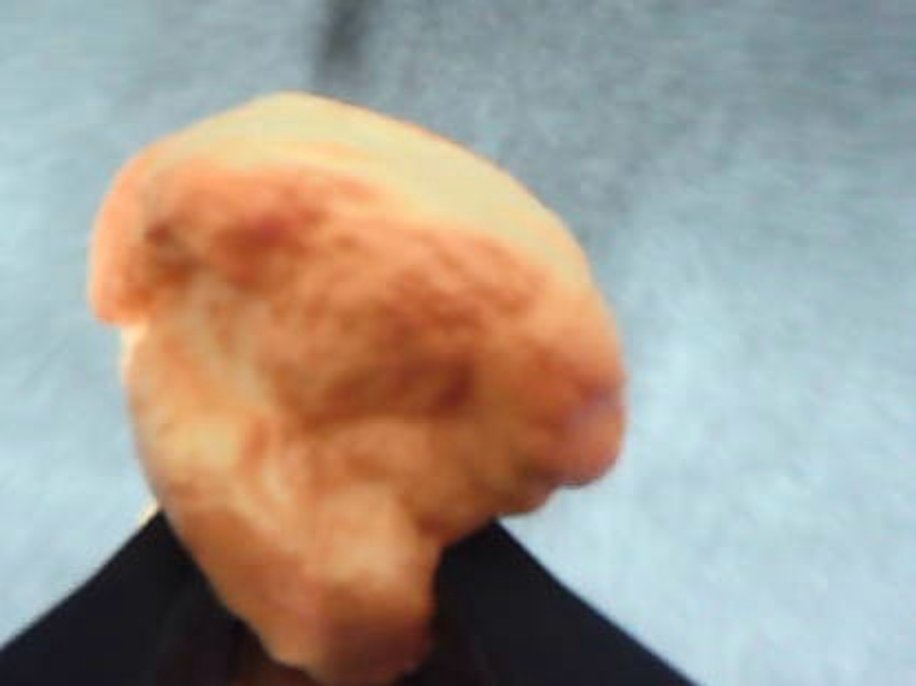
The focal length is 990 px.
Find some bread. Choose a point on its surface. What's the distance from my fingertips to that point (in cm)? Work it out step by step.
Where the fingertips would meet: at (323, 464), depth ~ 12.3 cm
Bread: at (354, 373), depth ~ 7.9 cm
Ahead = object depth - fingertip depth = 7.9 - 12.3 = -4.4 cm
Right of the fingertips ~ 0.2 cm
Down from the fingertips ~ -1.8 cm
Straight-line distance = sqrt(ahead**2 + right**2 + down**2) = sqrt((-4.4)**2 + 0.2**2 + (-1.8)**2) = 4.8 cm
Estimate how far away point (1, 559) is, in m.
0.184
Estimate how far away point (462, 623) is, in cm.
7.9
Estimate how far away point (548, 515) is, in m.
0.172
